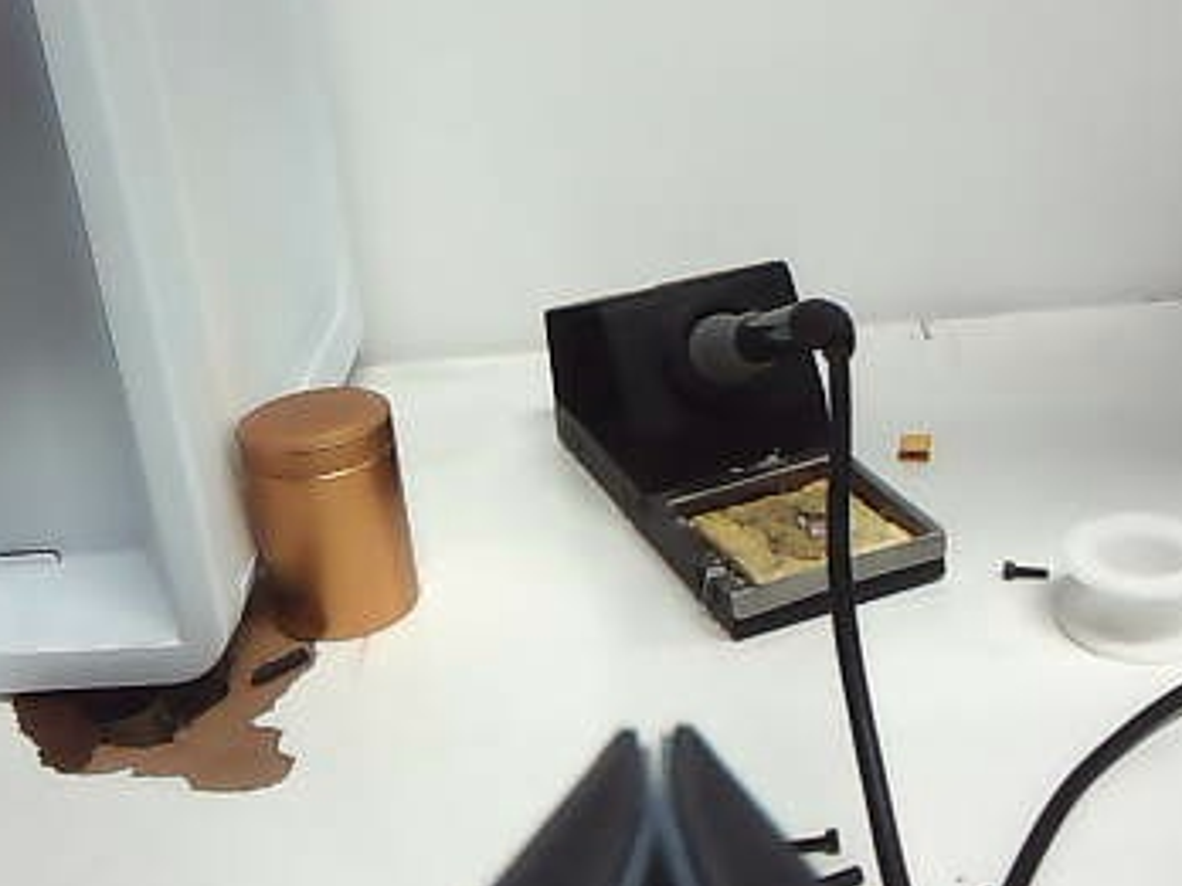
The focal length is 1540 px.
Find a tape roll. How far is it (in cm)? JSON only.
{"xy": [1132, 588], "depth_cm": 42.7}
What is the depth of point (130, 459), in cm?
46.2
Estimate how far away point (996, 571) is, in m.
0.477
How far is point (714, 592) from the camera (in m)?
0.459
